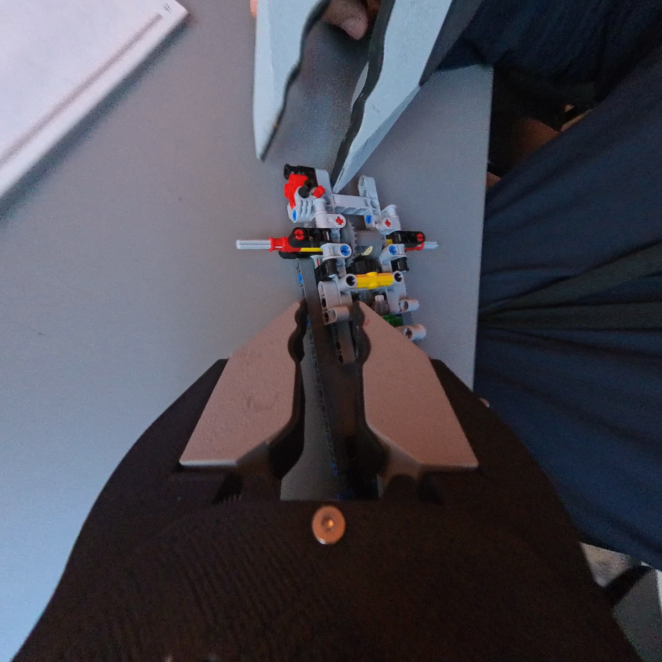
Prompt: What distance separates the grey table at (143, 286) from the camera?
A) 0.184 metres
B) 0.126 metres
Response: B) 0.126 metres

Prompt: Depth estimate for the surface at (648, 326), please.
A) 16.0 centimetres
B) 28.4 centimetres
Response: A) 16.0 centimetres

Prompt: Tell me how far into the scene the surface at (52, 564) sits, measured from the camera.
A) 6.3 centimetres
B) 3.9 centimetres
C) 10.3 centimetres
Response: C) 10.3 centimetres

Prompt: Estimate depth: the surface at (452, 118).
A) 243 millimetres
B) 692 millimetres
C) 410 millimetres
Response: A) 243 millimetres

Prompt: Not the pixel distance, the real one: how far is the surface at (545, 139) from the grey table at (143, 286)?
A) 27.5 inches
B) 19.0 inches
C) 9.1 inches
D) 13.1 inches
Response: B) 19.0 inches

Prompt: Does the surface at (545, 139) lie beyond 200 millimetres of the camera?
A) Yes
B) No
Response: A) Yes

